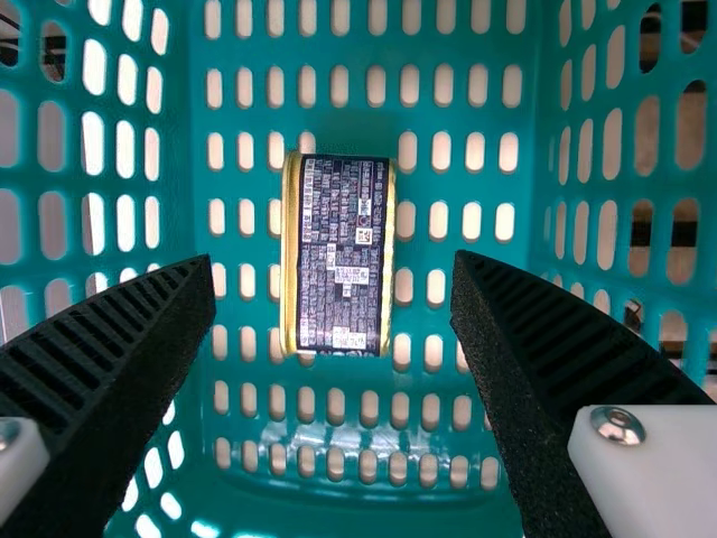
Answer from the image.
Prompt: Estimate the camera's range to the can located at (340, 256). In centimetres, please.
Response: 19.8 centimetres

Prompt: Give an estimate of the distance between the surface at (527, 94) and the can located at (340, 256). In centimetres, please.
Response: 13.6 centimetres

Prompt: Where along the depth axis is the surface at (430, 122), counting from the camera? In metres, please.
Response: 0.240 metres

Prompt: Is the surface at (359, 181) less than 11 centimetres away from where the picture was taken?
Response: no

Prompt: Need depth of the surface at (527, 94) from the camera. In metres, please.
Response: 0.233 metres

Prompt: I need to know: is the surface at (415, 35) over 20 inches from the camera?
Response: no

